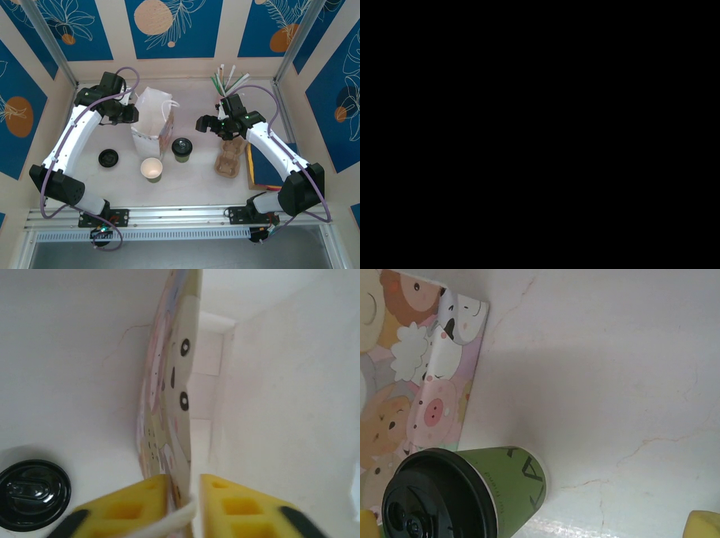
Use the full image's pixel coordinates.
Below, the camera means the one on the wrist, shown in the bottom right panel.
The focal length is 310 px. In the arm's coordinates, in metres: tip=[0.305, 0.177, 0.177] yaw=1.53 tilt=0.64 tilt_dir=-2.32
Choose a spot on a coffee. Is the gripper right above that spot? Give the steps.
Coffee: at (461, 510)
Where the gripper would land: (637, 448)
Gap right in the picture ~ -0.071 m
Gap up in the picture ~ -0.025 m
Picture right, in the arm's axes = (cos(yaw), sin(yaw)) = (cos(1.53), sin(1.53)) = (0.041, 0.999)
Picture up, in the arm's axes = (-sin(yaw), cos(yaw)) = (-0.999, 0.041)
Move = gap right * picture right + gap up * picture up = -0.071 * (0.041, 0.999) + (-0.025) * (-0.999, 0.041) = (0.022, -0.072) m
New position = tip + move = (0.305, 0.177) + (0.022, -0.072) = (0.327, 0.105) m
Length of the move = sqrt(0.022**2 + (-0.072)**2) = 0.075 m
Lined up (within 0.02 m)? 0.075 >= 0.02, so no
